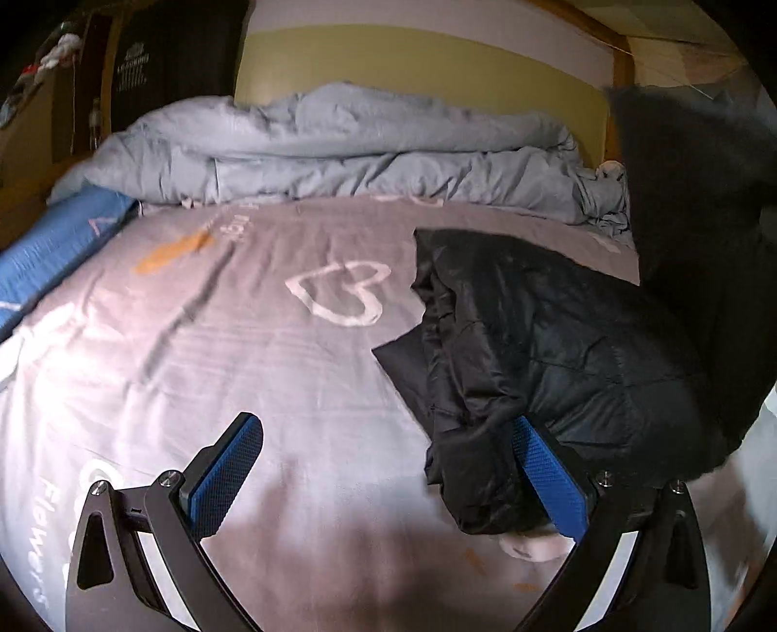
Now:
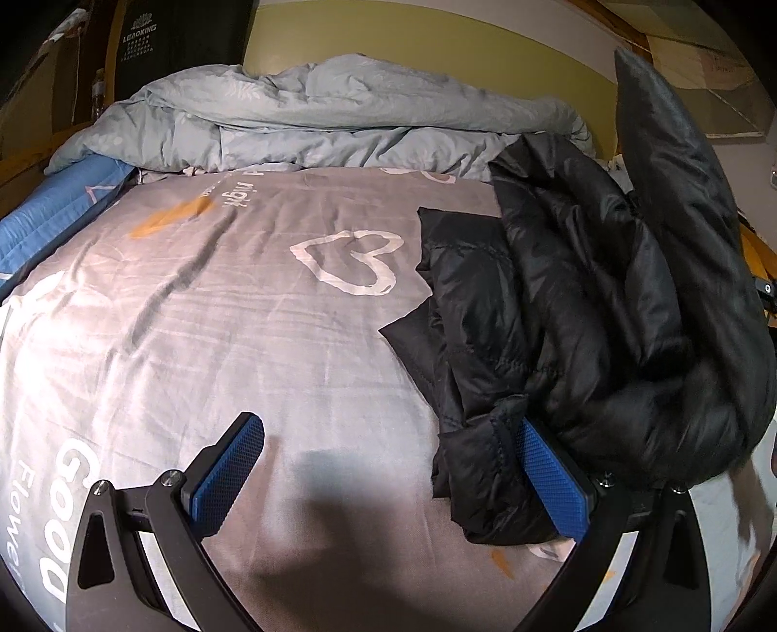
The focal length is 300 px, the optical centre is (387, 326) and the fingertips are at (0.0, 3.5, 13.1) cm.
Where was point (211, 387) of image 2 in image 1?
[219, 412]
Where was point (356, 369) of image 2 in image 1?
[345, 394]
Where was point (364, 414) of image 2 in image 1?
[353, 434]
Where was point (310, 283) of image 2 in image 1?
[303, 316]
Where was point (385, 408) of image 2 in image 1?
[371, 428]
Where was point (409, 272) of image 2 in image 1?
[396, 299]
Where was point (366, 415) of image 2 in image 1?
[354, 435]
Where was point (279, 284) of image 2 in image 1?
[276, 317]
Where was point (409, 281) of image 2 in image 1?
[395, 309]
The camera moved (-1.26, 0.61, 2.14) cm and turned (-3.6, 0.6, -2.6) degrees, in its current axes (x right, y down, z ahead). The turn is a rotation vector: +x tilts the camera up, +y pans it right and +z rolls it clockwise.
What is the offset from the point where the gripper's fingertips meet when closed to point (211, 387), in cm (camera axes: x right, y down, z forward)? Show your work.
In image 1: (219, 412)
Lens distortion: too large to triangulate
Depth by eye: about 14.0 cm
Right of the camera: about -9.6 cm
Down from the camera: about 3.3 cm
Offset = (right, down, depth) - fingertips = (-9.6, 3.3, 14.0) - (0.0, 3.5, 13.1) = (-9.6, -0.2, 0.9) cm
If I closed now, would that point be between the fingertips? no
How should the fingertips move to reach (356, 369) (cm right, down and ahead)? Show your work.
In image 1: (345, 394)
Lens distortion: small
With the camera's turn undone = (345, 394) rotated by (3.6, -0.6, 2.6) degrees = (340, 373)
Parallax in x = 340 - 356 = -16 px
Pixels from centre = 340 - 387 = -47 px
Depth = (focal length * move right - pixels from centre * move ahead) / parallax = (300 * (-1.26) - (-47) * 2.14) / (-16) = (-378 - (-100.58)) / (-16) = -277.42 / (-16) = 17.3 cm
Right of the camera = (x - centre x) * depth / focal length = (356 - 387) * 17.3 / 300 = -1.8 cm
Down from the camera = (y - centre y) * depth / focal length = (369 - 326) * 17.3 / 300 = 2.5 cm
Offset = (right, down, depth) - fingertips = (-1.8, 2.5, 17.3) - (0.0, 3.5, 13.1) = (-1.8, -1.0, 4.2) cm
If I closed now, would that point be between the fingertips? no
